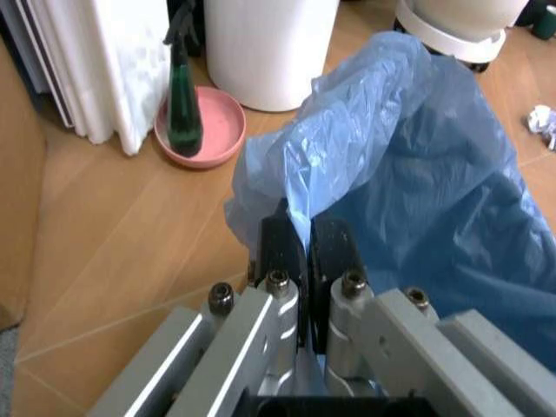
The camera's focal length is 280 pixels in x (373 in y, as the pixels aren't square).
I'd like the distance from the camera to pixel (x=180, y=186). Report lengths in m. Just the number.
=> 0.589
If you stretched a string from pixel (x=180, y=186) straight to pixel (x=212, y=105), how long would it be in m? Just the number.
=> 0.213
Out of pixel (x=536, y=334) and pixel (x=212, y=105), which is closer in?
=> pixel (x=536, y=334)
